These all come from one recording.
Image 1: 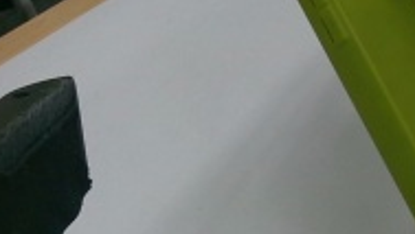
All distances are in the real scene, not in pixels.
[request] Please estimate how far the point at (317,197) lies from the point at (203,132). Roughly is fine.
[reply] Close to 10cm.
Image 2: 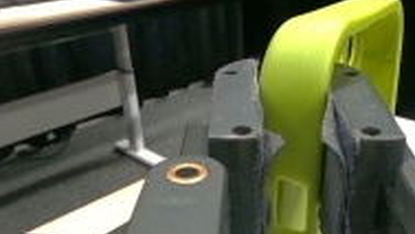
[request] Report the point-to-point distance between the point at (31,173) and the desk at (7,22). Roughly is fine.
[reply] Around 100cm.
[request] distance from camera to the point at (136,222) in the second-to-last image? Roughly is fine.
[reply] That's 27cm.
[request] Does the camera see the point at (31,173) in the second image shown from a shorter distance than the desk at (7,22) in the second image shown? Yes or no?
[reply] No
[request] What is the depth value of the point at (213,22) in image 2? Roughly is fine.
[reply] Somewhere near 280cm.
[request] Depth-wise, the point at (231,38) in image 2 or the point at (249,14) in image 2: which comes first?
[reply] The point at (249,14) in image 2 is nearer the lens.
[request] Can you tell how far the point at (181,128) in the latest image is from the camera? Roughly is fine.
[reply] Maybe 234cm.
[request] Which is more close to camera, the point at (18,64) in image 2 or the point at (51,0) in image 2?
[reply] The point at (51,0) in image 2 sits closer.
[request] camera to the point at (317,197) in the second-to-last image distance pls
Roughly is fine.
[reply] Its depth is about 25cm.
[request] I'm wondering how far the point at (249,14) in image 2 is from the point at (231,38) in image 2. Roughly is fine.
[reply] Looks like 129cm.
